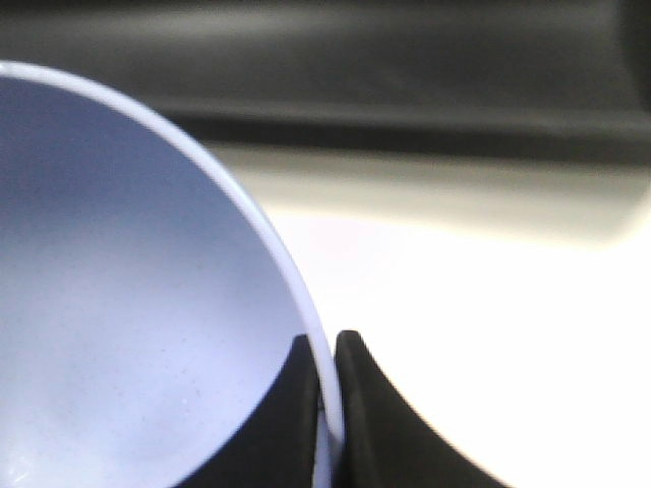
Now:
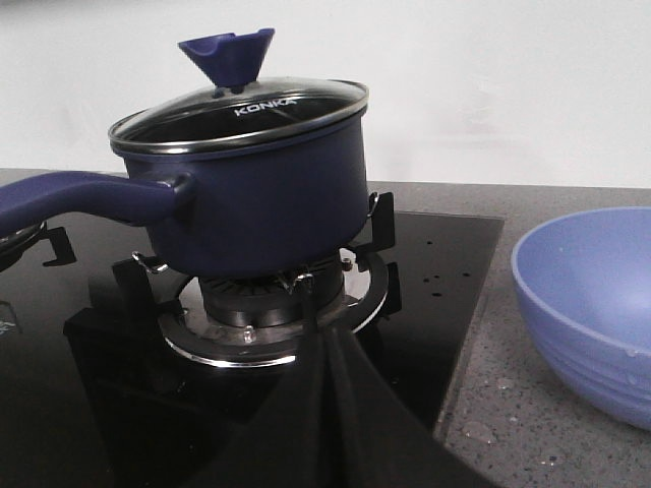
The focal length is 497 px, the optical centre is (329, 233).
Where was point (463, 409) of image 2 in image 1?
out of view
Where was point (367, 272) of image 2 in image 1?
out of view
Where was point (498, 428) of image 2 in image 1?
out of view
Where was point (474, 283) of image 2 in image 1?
out of view
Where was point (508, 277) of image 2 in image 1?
out of view
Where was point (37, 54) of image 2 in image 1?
out of view
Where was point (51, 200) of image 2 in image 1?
out of view
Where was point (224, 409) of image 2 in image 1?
out of view
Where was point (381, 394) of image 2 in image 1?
on the gripper
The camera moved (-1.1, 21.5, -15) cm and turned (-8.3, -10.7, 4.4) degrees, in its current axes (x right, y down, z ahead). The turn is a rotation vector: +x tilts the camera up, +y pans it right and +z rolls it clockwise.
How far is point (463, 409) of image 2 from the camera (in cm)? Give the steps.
In image 1: out of view, so can't triangulate
Depth ≈ 27.5 cm
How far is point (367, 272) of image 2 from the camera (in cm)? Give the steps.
In image 1: out of view, so can't triangulate
Depth ≈ 39.8 cm
